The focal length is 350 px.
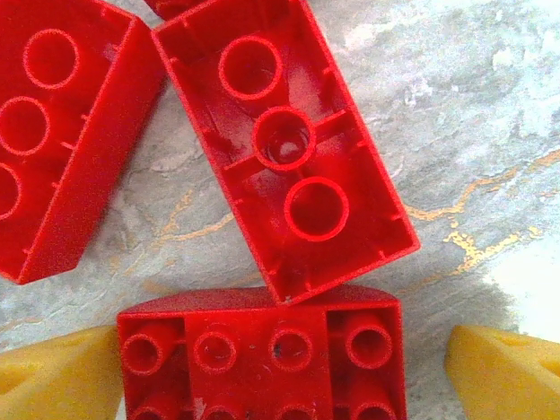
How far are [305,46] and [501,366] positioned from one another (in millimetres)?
83

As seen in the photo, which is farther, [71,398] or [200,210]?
[200,210]

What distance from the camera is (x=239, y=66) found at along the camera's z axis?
79 mm

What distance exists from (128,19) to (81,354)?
71 mm

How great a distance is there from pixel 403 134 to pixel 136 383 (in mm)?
89

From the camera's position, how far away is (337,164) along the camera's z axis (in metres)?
0.09

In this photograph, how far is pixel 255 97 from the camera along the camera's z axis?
0.07 meters

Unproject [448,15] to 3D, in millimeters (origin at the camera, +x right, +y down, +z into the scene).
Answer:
(43, -50, 89)

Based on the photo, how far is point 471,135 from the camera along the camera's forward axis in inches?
3.52

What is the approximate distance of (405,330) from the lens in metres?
0.09

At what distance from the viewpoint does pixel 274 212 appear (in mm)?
91

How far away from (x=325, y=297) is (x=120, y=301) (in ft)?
0.19

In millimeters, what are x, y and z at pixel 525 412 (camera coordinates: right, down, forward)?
(46, 38, 64)

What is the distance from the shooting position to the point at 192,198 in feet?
0.32

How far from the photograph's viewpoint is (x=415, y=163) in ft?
0.30

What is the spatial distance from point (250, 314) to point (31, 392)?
41mm

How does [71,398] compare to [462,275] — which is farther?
[462,275]

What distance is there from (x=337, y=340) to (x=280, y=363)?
0.01 m

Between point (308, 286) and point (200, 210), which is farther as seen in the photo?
point (200, 210)

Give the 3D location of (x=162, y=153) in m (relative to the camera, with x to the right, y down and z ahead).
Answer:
(-0.032, -0.015, 0.097)

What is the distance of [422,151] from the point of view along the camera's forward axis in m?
0.09
